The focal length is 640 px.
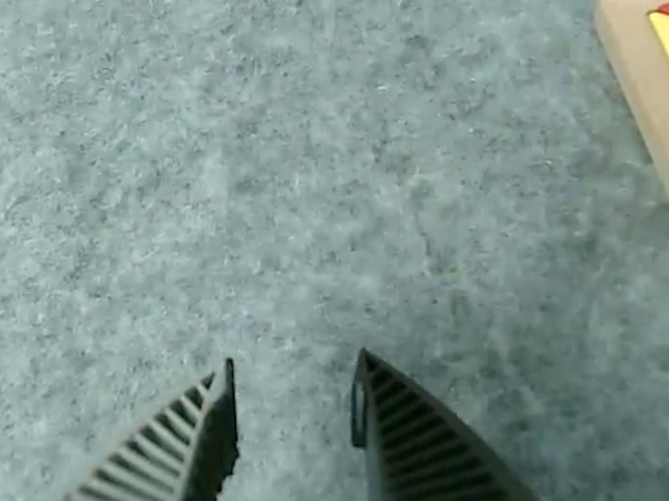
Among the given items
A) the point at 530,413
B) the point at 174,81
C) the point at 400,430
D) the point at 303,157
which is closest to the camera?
the point at 400,430

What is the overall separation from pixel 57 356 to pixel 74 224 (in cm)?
4.5

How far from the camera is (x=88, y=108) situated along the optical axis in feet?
0.758

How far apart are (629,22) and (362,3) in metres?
0.082

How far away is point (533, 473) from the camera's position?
149 millimetres

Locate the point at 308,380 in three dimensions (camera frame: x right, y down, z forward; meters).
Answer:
(-0.007, 0.035, 0.169)

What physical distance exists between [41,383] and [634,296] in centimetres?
16.5

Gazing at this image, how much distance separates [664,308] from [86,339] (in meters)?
0.158

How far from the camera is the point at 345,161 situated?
0.195m

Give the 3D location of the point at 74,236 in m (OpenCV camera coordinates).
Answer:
(-0.085, -0.004, 0.208)

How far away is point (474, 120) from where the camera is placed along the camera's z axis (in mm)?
190

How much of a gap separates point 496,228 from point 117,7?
0.172 meters

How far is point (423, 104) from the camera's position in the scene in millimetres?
196

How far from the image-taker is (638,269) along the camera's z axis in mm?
162

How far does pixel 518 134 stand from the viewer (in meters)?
0.185

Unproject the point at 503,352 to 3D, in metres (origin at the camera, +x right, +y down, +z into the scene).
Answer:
(0.042, 0.025, 0.161)

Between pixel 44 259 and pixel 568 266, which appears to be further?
pixel 44 259

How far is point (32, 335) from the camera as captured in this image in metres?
0.196

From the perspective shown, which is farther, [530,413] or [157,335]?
[157,335]

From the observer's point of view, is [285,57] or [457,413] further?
[285,57]

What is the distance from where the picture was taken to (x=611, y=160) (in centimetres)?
17.6

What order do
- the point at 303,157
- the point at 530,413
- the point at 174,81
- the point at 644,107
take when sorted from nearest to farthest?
the point at 530,413
the point at 644,107
the point at 303,157
the point at 174,81

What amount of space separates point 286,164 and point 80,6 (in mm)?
124
